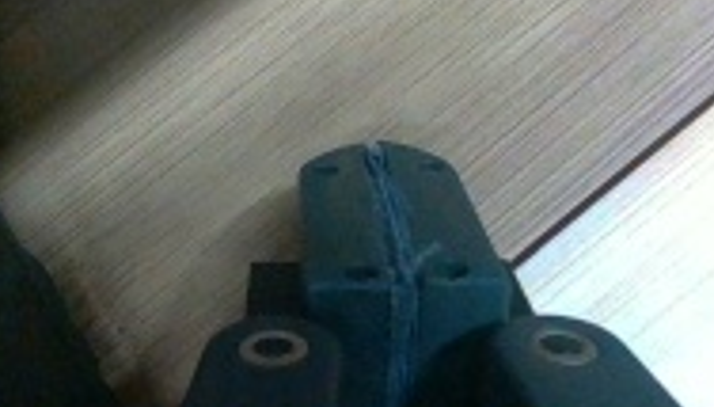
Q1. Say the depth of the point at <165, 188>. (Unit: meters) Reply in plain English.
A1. It's roughly 0.125 m from the lens.

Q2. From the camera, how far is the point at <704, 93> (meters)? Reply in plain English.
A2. Depth: 0.117 m.

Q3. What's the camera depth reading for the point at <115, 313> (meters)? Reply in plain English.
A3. Somewhere near 0.120 m.

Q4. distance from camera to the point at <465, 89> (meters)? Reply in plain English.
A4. It's about 0.122 m away.

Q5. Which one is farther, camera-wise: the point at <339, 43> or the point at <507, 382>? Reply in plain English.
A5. That's the point at <339, 43>.

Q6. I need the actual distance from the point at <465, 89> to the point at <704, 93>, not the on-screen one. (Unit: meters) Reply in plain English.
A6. The distance is about 0.032 m.

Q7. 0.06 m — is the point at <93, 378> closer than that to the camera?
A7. No

